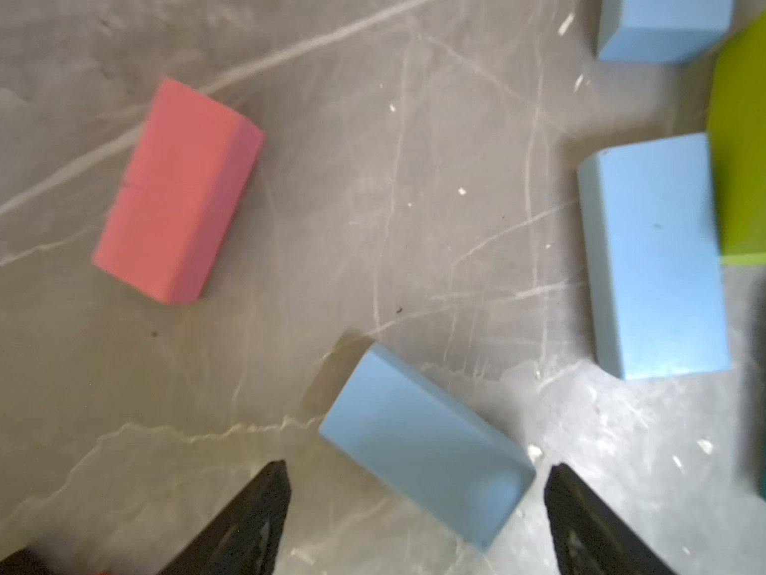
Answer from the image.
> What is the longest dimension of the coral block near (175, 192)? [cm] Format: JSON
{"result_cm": 5.7}
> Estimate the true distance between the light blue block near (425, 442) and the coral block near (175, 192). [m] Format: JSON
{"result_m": 0.101}
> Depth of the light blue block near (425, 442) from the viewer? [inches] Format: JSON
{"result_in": 3.8}
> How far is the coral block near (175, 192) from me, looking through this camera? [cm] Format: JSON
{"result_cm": 10.0}
